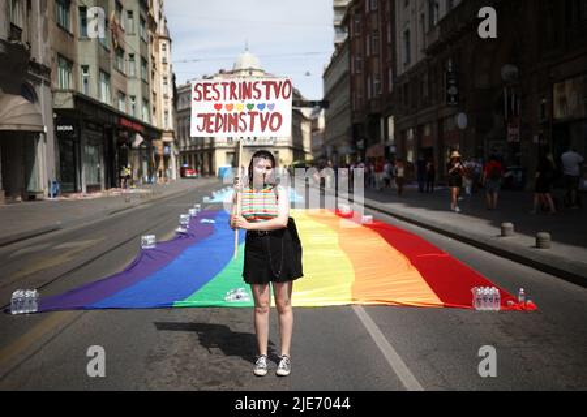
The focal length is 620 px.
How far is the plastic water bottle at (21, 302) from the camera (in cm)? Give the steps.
Endpoints: (21, 288), (21, 314)
True size ≈ 28.5 cm
Apparent size = 314 − 288 = 26 px
Distance = focal length × true size ÷ apparent size = 620 × 28.5 ÷ 26 = 679.6 cm
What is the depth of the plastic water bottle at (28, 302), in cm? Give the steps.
Endpoints: (29, 289), (27, 313)
True size ≈ 27.6 cm
Apparent size = √((29 − 27)² + (313 − 289)²) = 24 px
Distance = focal length × true size ÷ apparent size = 620 × 27.6 ÷ 24 = 713.0 cm
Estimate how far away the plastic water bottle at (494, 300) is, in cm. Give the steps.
Endpoints: (493, 286), (496, 310)
True size ≈ 27.2 cm
Apparent size = √((496 − 493)² + (310 − 286)²) = 24 px
Distance = focal length × true size ÷ apparent size = 620 × 27.2 ÷ 24 = 702.7 cm
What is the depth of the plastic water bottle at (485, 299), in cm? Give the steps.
Endpoints: (484, 286), (484, 310)
True size ≈ 27.5 cm
Apparent size = 310 − 286 = 24 px
Distance = focal length × true size ÷ apparent size = 620 × 27.5 ÷ 24 = 710.4 cm
